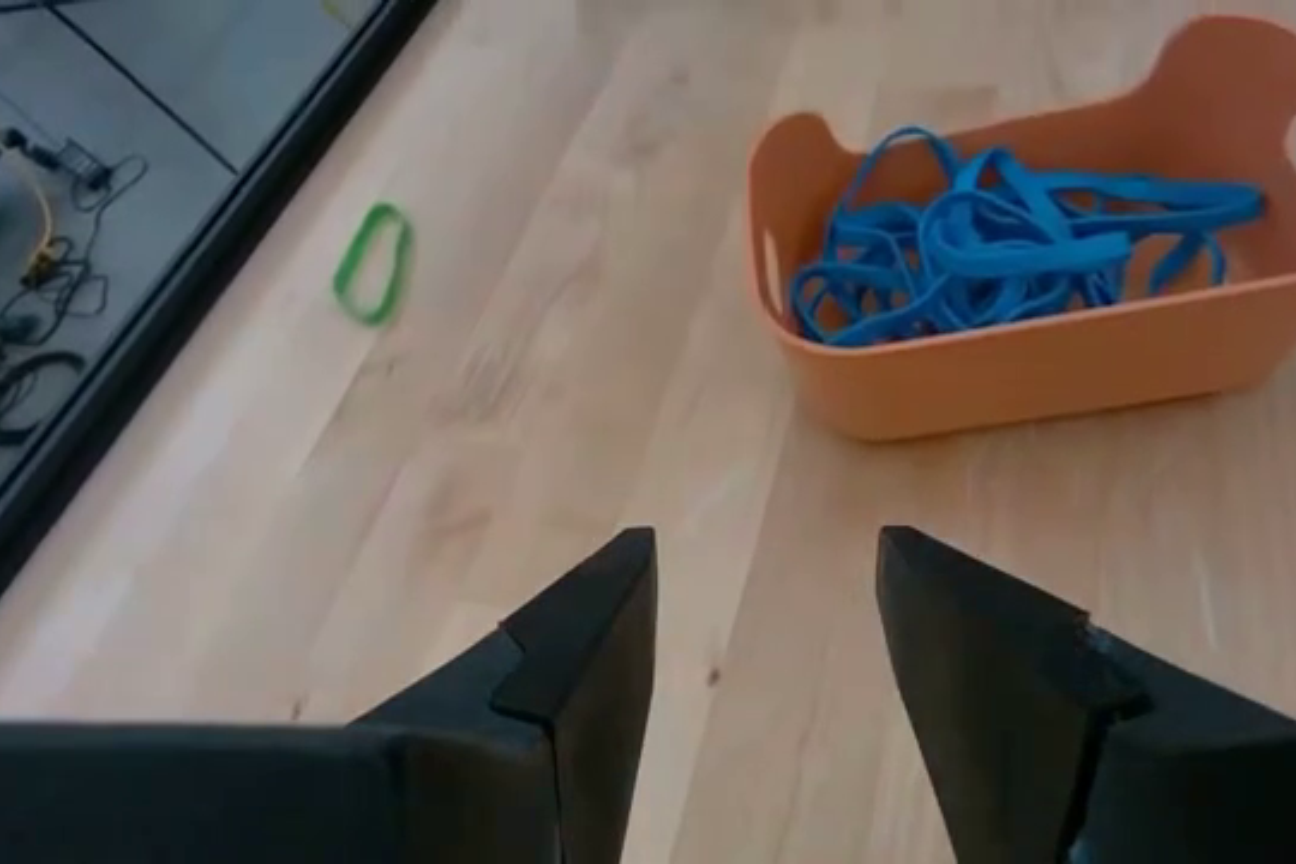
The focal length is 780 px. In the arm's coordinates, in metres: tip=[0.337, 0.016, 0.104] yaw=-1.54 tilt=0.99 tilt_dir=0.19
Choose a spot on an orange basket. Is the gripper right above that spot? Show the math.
Orange basket: pixel (1198, 339)
Going straight down, the gripper lands at: (837, 762)
Offset right in the image ≈ 0.101 m
Offset up in the image ≈ 0.080 m
Image right, in the arm's axes = (cos(yaw), sin(yaw)) = (cos(-1.54), sin(-1.54)) = (0.031, -1.000)
Image up, in the arm's axes = (-sin(yaw), cos(yaw)) = (1.000, 0.031)
Move = offset right · image right + offset up · image up = 0.101 · (0.031, -1.000) + 0.080 · (1.000, 0.031) = (0.083, -0.099) m
Target = tip + move = (0.337, 0.016) + (0.083, -0.099) = (0.420, -0.083) m
Distance to move = √(0.083² + (-0.099)²) = 0.129 m
Lined up (within 0.02 m)? 0.129 ≥ 0.02, so no
